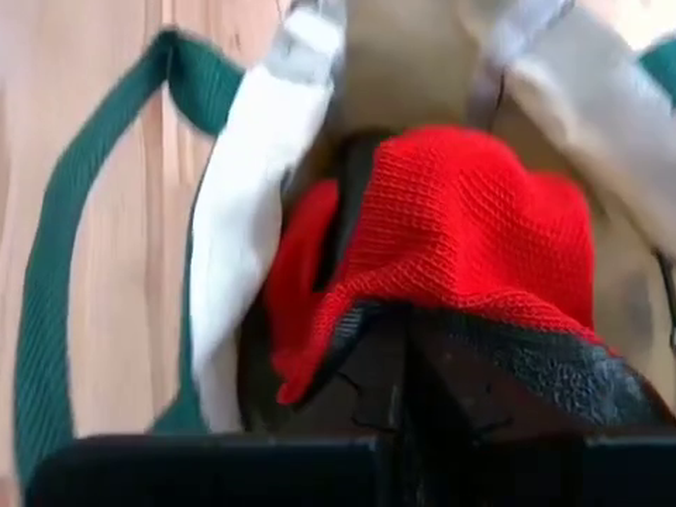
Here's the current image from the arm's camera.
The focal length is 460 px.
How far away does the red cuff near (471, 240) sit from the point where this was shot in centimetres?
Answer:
approximately 10.2 centimetres
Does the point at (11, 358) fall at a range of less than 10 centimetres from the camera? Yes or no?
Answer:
no
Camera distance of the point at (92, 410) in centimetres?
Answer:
approximately 24.7 centimetres
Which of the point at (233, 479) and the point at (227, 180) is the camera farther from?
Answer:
the point at (227, 180)
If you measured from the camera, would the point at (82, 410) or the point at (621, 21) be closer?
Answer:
the point at (82, 410)
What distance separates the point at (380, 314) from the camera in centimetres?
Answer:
approximately 10.0 centimetres
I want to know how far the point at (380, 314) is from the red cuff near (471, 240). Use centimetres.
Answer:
approximately 2.7 centimetres
